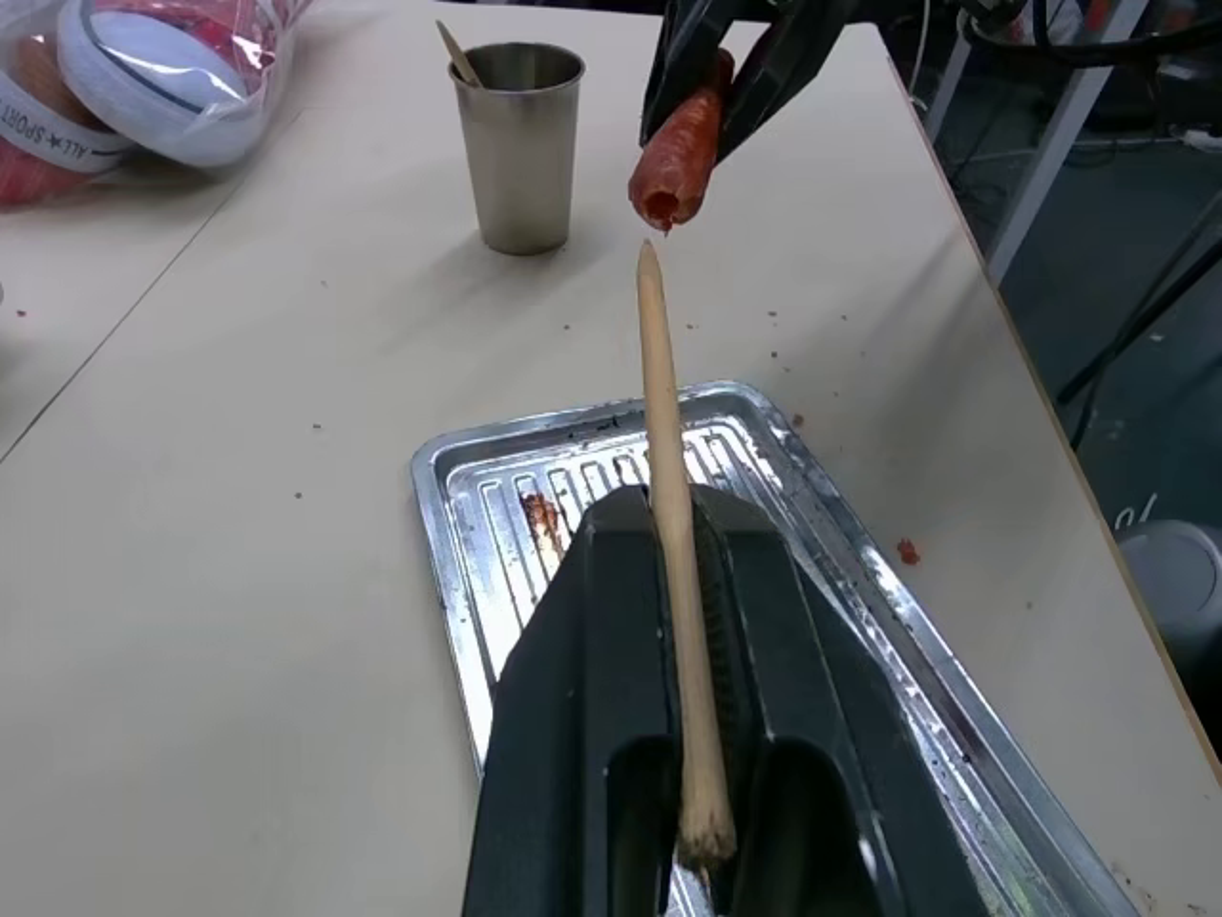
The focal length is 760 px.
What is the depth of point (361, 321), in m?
0.338
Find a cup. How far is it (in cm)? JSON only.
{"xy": [520, 146], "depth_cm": 34.7}
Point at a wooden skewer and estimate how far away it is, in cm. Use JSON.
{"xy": [671, 556], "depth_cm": 7.9}
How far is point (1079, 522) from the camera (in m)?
0.273
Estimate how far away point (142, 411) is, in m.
0.295
